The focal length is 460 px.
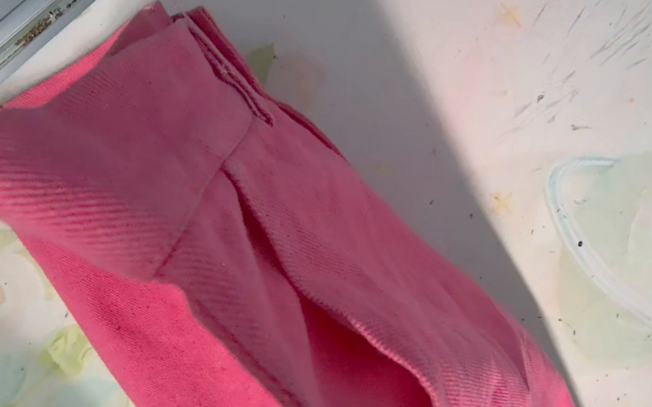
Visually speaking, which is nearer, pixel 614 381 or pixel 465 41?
pixel 465 41

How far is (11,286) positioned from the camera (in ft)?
0.963

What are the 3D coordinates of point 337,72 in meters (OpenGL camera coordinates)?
(0.008, 0.088, -0.329)

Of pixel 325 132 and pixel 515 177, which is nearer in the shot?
pixel 325 132

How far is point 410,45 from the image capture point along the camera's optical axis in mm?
340

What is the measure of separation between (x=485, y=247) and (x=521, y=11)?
180mm

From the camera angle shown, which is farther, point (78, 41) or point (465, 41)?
point (465, 41)

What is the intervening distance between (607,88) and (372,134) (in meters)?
0.218

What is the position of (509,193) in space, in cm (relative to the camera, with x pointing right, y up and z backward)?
(15.4, 0.7, -38.5)

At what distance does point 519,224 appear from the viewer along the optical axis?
0.393 meters

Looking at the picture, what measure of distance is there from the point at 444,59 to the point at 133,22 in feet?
0.726

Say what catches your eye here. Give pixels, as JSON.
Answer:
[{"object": "pants", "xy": [136, 158]}]

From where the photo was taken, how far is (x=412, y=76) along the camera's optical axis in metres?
0.345

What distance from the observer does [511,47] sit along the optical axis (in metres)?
0.364

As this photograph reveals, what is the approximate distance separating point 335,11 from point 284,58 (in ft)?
0.159

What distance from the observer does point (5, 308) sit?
11.60 inches

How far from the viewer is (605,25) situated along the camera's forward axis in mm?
385

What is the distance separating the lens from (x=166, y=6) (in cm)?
29.5
